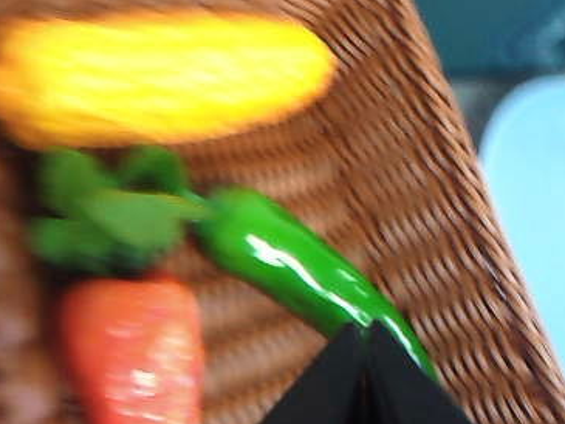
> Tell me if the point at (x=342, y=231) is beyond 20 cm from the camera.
yep
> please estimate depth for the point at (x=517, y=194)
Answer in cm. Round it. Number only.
38
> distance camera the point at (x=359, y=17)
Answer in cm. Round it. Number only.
31
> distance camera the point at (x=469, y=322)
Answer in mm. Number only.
289
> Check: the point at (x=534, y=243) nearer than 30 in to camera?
yep
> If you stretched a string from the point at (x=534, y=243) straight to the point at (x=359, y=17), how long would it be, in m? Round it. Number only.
0.17
